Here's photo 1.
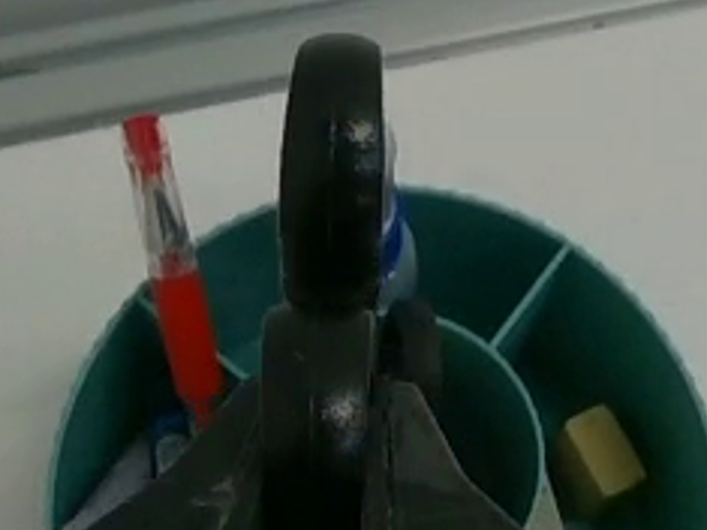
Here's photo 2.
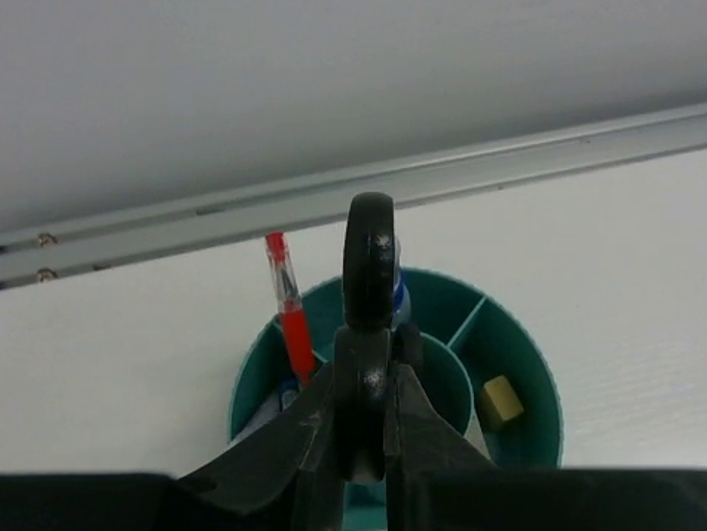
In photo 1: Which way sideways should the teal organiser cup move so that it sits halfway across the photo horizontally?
Left
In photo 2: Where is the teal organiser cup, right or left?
Right
